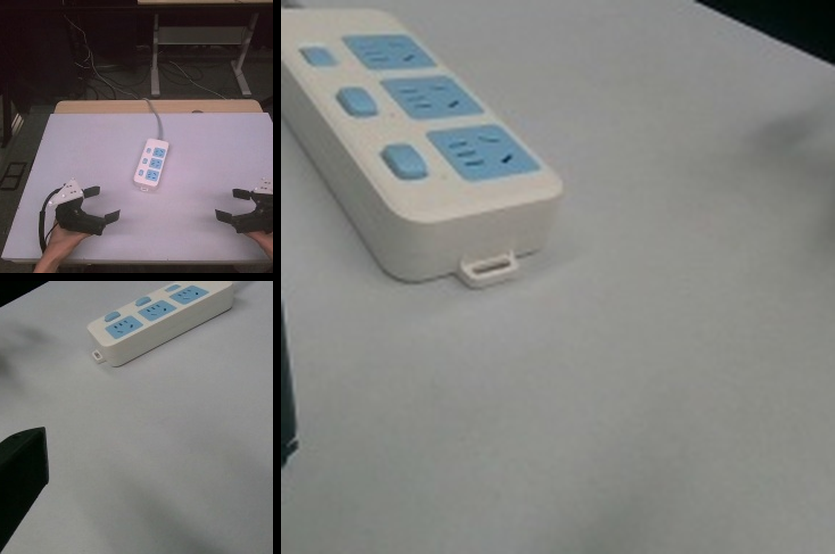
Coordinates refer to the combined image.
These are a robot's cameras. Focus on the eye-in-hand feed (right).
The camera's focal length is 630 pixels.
The power strip at [404, 137] lies at roughly 23 cm from the camera.
In camera coordinates, the spot at [830, 96] has a depth of 49 cm.
Measured point to point, the power strip at [404, 137] and the spot at [511, 166] are 4 cm apart.
The distance from the camera to the spot at [424, 288] comes out to 22 cm.
The spot at [383, 198] has a depth from the camera of 21 cm.
